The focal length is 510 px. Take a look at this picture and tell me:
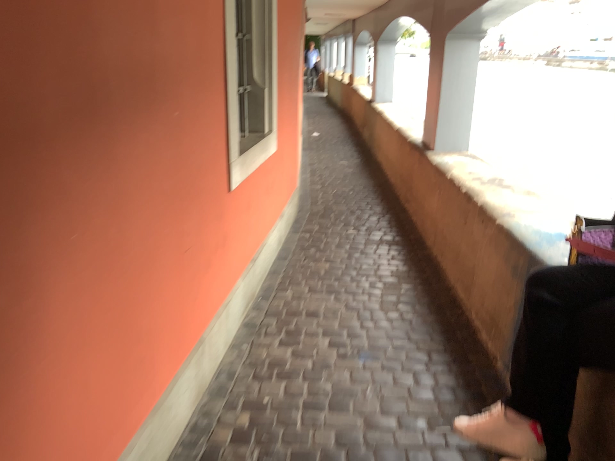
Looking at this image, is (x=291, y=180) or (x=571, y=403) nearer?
(x=571, y=403)

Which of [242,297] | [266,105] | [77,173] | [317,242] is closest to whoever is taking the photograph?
[77,173]

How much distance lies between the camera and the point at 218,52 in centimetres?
208

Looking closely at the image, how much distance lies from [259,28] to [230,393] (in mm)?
2011

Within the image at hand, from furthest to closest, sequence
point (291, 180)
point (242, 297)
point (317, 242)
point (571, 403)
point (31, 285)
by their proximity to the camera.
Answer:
1. point (291, 180)
2. point (317, 242)
3. point (242, 297)
4. point (571, 403)
5. point (31, 285)

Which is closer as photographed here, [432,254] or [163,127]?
[163,127]

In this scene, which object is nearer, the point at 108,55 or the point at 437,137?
the point at 108,55

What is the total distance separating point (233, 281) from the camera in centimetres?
259

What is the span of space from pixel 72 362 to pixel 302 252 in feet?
8.43

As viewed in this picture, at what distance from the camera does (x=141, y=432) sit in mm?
1620

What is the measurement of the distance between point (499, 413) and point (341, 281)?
180 centimetres

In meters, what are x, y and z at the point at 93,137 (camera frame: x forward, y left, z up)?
(1.20, 0.49, 0.22)

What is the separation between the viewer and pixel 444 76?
3811 mm

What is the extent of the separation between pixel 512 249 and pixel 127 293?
5.16ft

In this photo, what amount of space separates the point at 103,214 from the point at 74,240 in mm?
140

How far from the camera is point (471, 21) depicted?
3.48 meters

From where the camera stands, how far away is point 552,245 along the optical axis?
2188 mm

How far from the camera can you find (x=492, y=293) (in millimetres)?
2346

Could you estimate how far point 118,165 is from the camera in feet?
4.37

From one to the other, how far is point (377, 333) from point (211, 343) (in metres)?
0.87

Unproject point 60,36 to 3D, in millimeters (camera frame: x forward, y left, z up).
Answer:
(1043, 492, 396)

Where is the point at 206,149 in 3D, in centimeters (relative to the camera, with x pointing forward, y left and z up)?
(204, 38, 33)

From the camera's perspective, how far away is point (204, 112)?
6.47 feet
